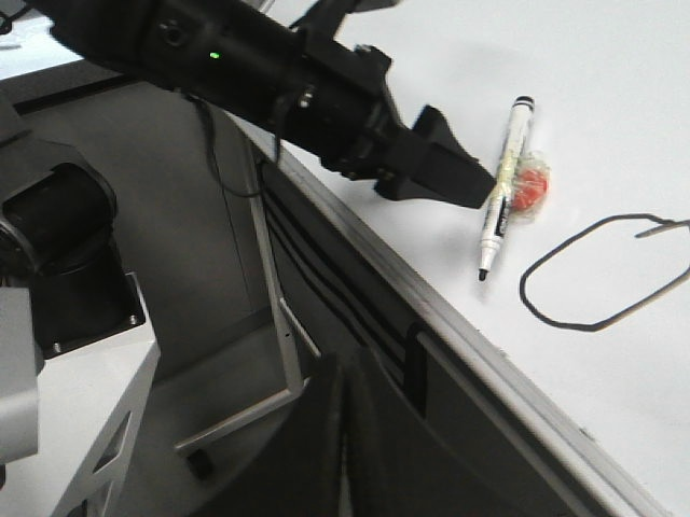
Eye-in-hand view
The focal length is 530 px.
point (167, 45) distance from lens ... 239 mm
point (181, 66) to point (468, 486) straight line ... 230 mm
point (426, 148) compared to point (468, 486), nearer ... point (468, 486)
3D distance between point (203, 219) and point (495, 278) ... 895 mm
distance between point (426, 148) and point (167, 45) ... 131 mm
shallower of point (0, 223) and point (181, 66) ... point (181, 66)
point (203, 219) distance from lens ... 1143 mm
